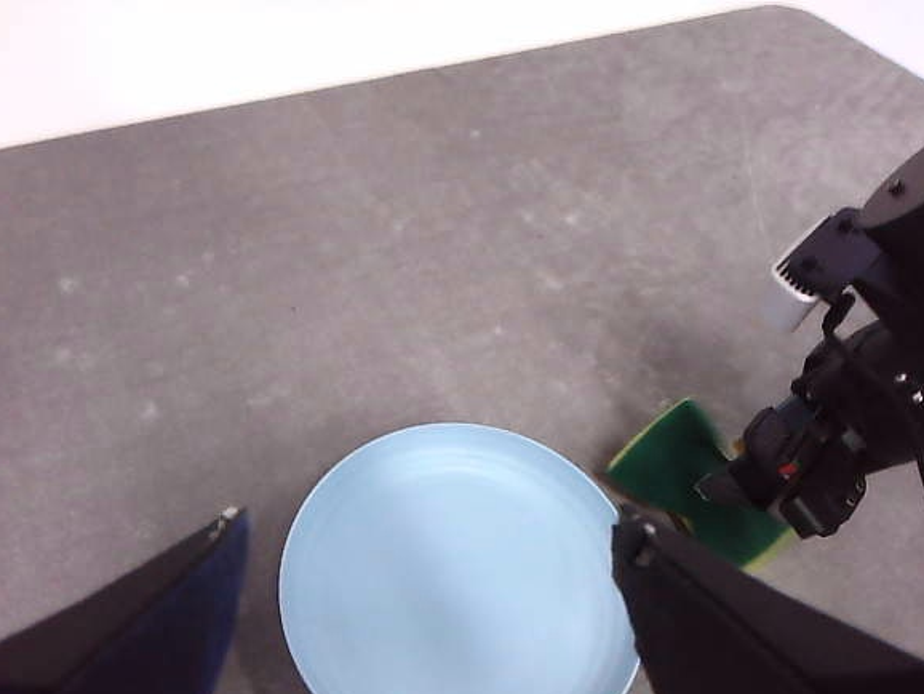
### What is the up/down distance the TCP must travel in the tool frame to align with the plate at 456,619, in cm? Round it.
19 cm down

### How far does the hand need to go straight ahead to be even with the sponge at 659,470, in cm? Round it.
around 30 cm

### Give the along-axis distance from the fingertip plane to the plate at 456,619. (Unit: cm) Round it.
around 22 cm

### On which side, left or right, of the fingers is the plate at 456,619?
right

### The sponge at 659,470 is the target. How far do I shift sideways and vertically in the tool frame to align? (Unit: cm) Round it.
15 cm right; 14 cm down

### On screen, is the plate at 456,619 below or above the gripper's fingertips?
below

